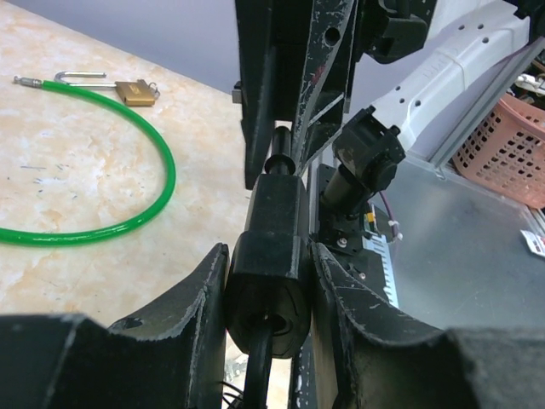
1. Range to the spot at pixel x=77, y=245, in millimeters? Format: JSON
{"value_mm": 363}
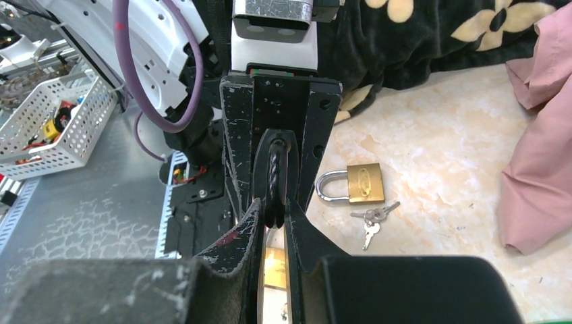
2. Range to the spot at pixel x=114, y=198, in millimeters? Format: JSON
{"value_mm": 565}
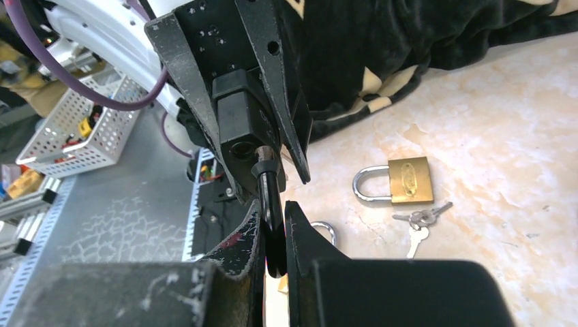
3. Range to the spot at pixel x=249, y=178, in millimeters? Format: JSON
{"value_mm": 151}
